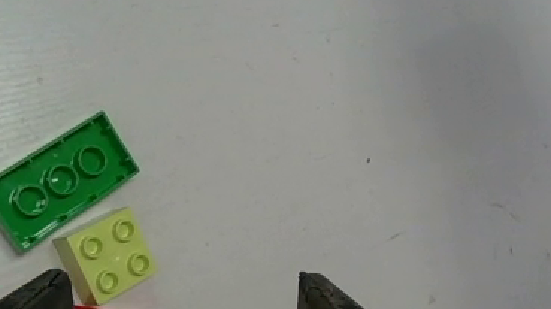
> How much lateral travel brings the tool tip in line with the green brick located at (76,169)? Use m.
Left by 0.050m
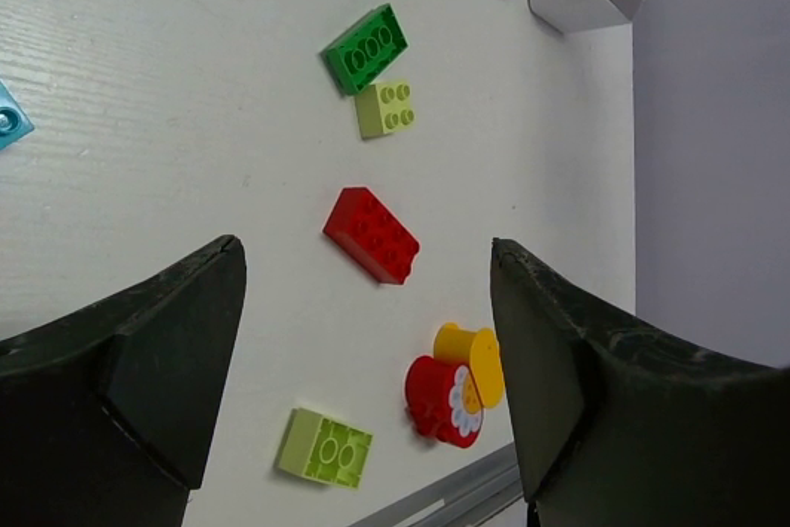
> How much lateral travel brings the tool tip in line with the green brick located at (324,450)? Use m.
Left by 0.029m
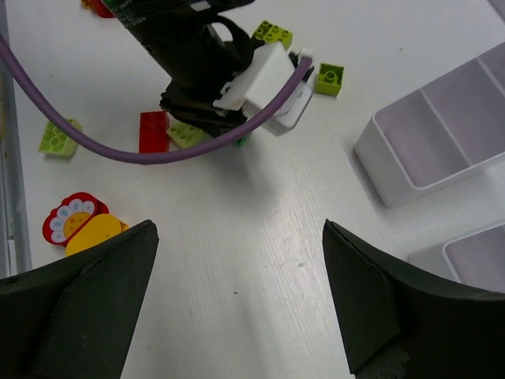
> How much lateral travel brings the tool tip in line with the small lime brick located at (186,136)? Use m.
Left by 0.074m
